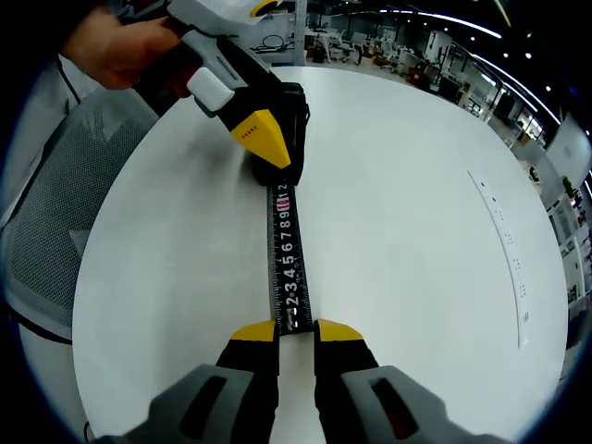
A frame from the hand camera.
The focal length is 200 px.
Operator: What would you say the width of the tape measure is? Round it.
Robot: 1 in
